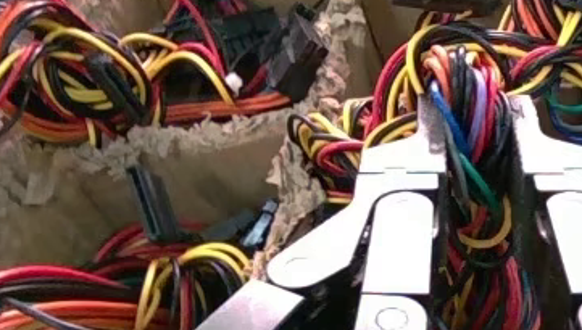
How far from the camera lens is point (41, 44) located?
22.1 cm

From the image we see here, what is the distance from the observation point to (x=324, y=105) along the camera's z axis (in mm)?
214

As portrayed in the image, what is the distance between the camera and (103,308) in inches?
8.16

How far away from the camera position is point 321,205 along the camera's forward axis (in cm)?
19.2

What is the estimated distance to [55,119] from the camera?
0.24 m

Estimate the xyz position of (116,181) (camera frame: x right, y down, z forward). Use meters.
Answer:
(-0.054, 0.005, 0.244)

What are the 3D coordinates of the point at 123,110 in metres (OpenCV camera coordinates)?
(-0.051, -0.018, 0.234)

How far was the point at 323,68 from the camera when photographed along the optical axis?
227 mm

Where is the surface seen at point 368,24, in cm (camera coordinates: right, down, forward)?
(3.1, -5.5, 27.1)

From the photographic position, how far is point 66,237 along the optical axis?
252 millimetres

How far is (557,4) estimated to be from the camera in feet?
0.59

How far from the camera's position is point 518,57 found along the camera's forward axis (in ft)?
0.56
